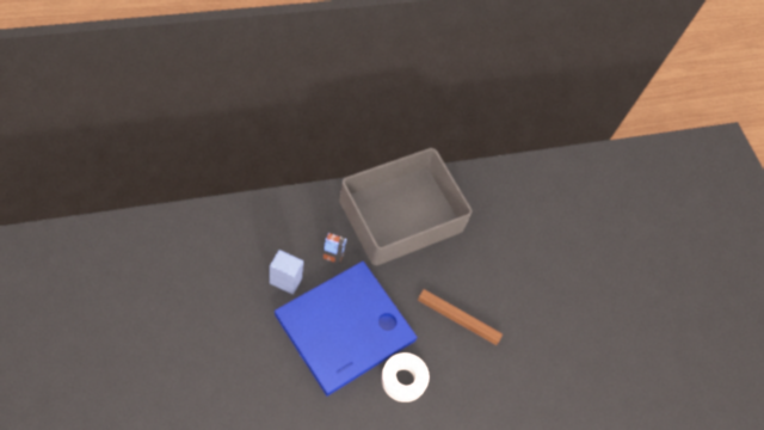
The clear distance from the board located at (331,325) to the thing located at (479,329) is 4.2 cm.
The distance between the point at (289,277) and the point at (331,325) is 9.6 cm.
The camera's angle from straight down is 30 deg.
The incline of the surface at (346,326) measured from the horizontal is 0 deg.
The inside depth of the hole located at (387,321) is 1.2 cm.
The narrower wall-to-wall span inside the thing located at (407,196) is 13.1 cm.
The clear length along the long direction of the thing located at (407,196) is 16.6 cm.
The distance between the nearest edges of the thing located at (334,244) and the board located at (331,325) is 2.0 cm.
